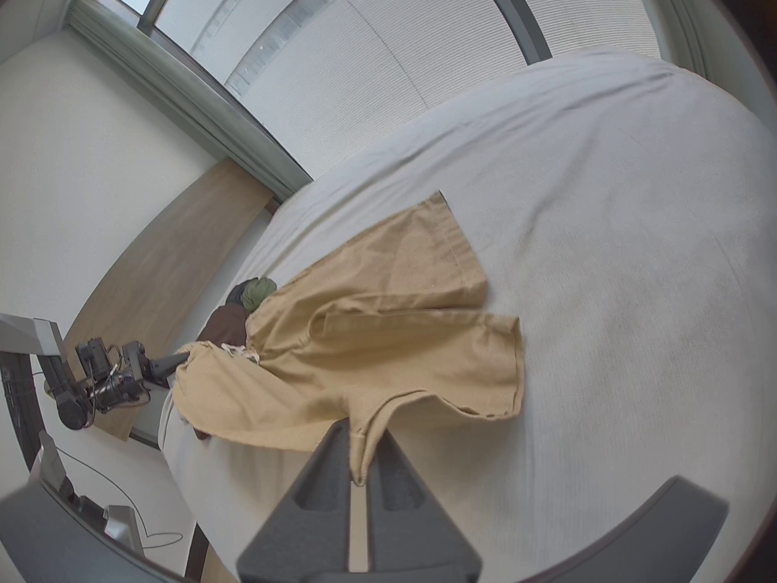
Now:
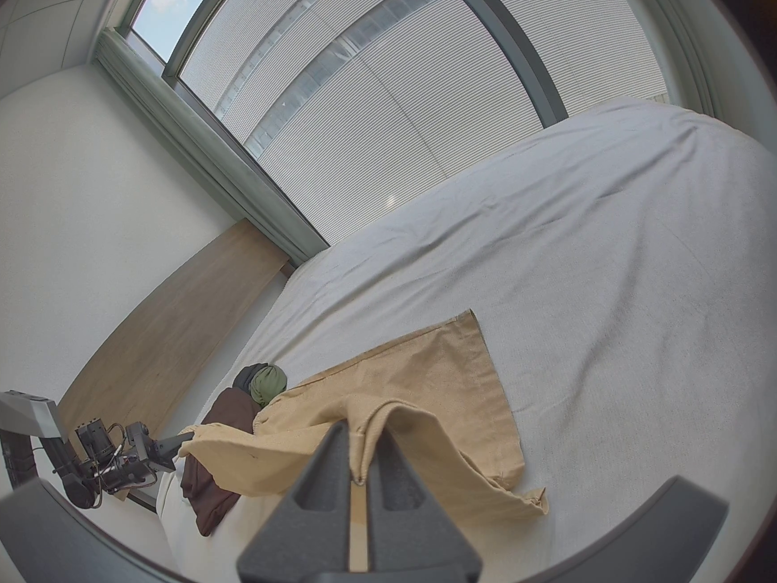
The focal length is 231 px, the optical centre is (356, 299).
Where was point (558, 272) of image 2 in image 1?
[516, 159]
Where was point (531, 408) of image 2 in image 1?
[490, 246]
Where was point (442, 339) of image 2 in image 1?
[414, 214]
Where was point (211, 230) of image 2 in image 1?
[194, 170]
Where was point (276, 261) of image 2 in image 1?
[260, 198]
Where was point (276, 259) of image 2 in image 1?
[260, 196]
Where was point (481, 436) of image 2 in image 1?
[448, 270]
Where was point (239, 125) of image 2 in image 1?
[217, 68]
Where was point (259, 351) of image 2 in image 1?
[249, 274]
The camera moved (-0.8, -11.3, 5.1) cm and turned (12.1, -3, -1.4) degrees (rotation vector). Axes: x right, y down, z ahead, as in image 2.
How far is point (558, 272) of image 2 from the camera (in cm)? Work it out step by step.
Same point in image 1: (516, 159)
Lens distortion: too large to triangulate
Depth by eye ≈ 25.7 cm
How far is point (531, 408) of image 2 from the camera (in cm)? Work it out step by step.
Same point in image 1: (490, 246)
Lens distortion: too large to triangulate
Depth by eye ≈ 18.1 cm
